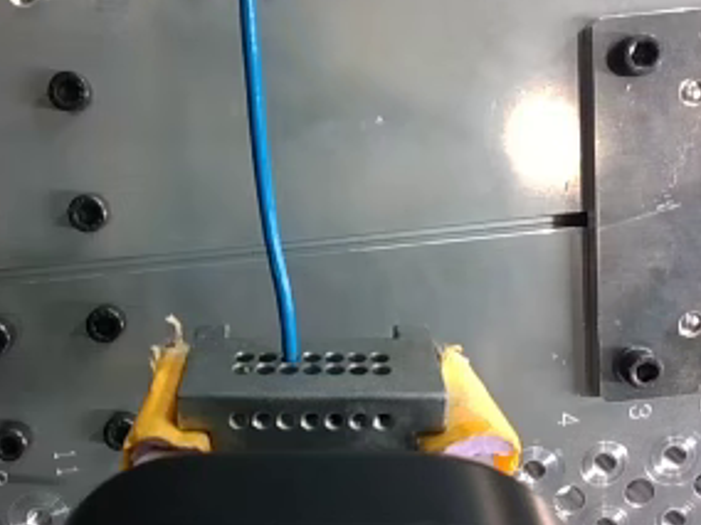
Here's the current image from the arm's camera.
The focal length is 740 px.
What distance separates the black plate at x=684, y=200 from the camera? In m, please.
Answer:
about 0.198 m
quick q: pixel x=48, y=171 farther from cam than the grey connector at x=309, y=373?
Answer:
yes
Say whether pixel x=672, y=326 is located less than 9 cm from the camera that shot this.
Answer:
no
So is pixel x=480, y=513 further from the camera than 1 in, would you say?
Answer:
yes
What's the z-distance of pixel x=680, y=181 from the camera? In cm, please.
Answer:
about 19.7 cm
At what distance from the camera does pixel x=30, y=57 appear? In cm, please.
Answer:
about 18.1 cm
